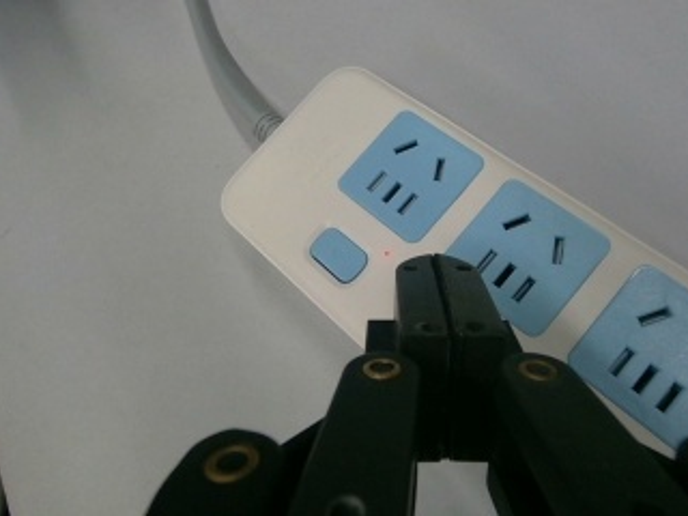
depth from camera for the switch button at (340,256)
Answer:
14.1 centimetres, roughly.
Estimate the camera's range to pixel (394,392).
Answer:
Around 6.4 centimetres.
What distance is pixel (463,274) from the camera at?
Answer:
Approximately 9.0 centimetres.
